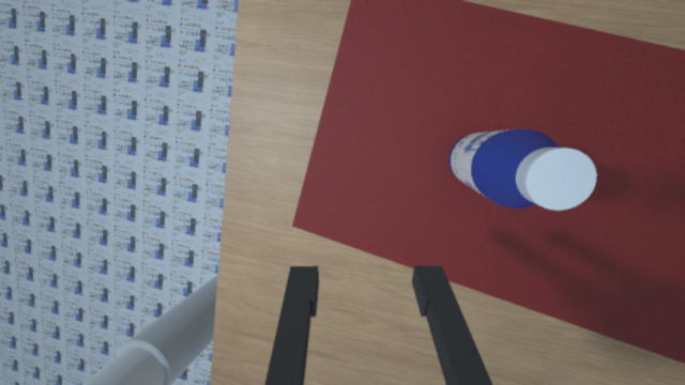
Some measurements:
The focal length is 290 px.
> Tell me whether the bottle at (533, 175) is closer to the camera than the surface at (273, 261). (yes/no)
yes
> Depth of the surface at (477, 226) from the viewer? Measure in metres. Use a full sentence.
From where the picture was taken, the surface at (477, 226) is about 0.311 m away.
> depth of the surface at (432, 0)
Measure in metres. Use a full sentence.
The surface at (432, 0) lies at roughly 0.283 m from the camera.
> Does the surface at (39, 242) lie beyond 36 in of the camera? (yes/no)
yes
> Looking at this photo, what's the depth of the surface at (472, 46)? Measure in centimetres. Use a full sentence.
The depth of the surface at (472, 46) is 28.3 cm.
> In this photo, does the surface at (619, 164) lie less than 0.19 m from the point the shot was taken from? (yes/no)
no
